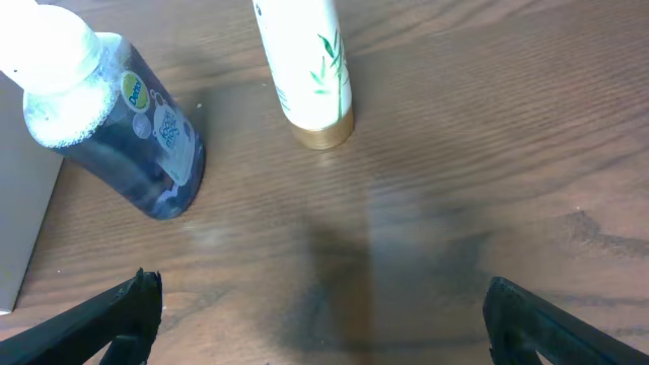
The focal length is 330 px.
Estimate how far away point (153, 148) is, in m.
0.200
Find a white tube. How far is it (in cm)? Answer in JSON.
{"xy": [305, 65], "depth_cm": 18.7}
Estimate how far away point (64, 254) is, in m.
0.236
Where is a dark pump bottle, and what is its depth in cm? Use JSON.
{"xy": [123, 133], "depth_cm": 18.0}
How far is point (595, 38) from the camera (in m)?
0.255
